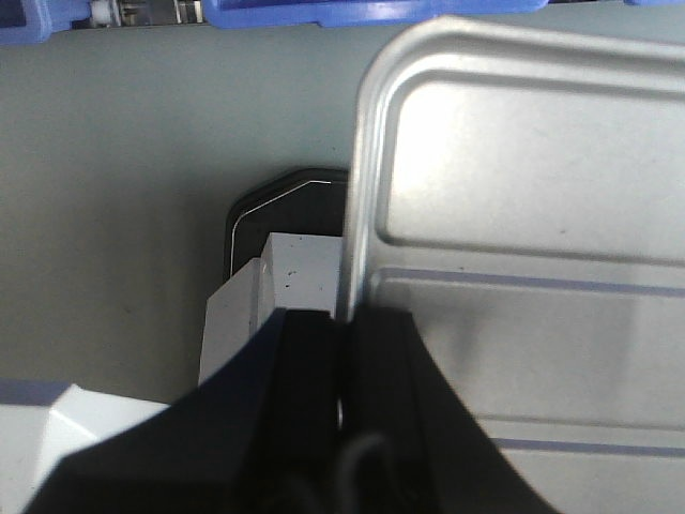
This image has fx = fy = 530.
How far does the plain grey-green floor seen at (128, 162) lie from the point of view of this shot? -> 36.4 inches
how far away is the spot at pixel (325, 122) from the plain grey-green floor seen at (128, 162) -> 14.2 inches
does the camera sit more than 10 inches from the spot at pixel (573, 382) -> no
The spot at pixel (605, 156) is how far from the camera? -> 5.0 inches
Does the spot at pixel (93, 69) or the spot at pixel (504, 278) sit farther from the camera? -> the spot at pixel (93, 69)
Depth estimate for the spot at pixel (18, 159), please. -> 39.5 inches
